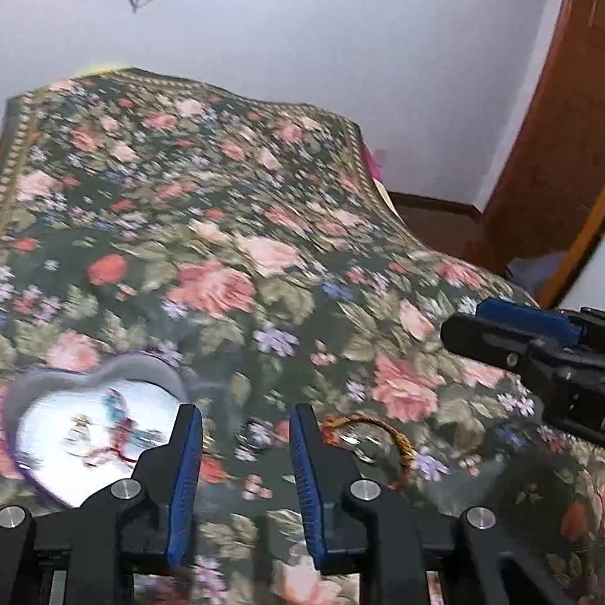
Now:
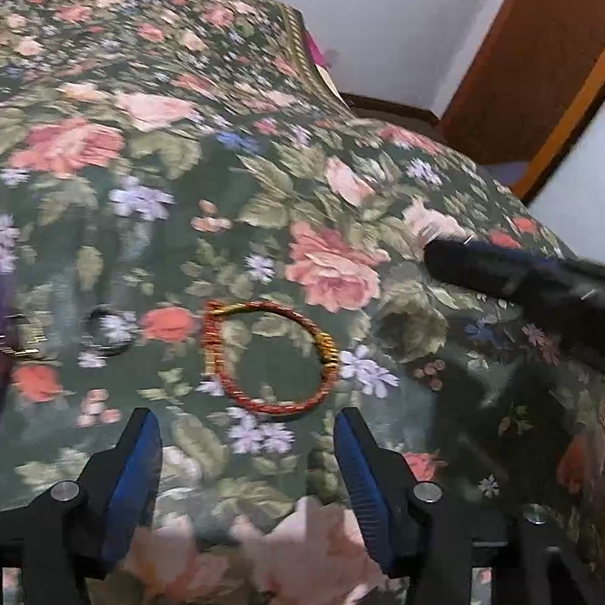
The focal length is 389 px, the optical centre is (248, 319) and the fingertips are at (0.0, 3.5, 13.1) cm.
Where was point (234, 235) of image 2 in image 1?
[338, 367]
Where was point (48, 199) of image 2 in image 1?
[206, 333]
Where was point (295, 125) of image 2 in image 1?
[376, 273]
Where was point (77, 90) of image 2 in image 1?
[204, 230]
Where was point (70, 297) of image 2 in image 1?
[228, 409]
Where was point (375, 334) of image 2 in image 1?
[434, 438]
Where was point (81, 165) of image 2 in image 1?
[228, 308]
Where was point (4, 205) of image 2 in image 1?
[169, 333]
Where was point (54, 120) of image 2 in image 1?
[195, 260]
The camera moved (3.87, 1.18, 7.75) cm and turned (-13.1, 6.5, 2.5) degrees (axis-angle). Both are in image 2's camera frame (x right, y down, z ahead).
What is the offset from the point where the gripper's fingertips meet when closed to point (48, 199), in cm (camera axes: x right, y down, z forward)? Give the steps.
In image 1: (206, 333)
Lens distortion: too large to triangulate
Depth ~ 15.8 cm
Right of the camera ~ -9.3 cm
Down from the camera ~ -5.6 cm
Offset = (right, down, depth) - fingertips = (-9.3, -5.6, 15.8) - (0.0, 3.5, 13.1) = (-9.3, -9.1, 2.7) cm
Is that point where the fingertips would close? no
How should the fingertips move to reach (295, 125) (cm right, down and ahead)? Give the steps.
In image 1: (376, 273)
Lens distortion: too large to triangulate
Depth ~ 22.9 cm
Right of the camera ~ 3.0 cm
Down from the camera ~ -12.5 cm
Offset = (right, down, depth) - fingertips = (3.0, -12.5, 22.9) - (0.0, 3.5, 13.1) = (3.0, -16.0, 9.8) cm
Is that point where the fingertips would close? no
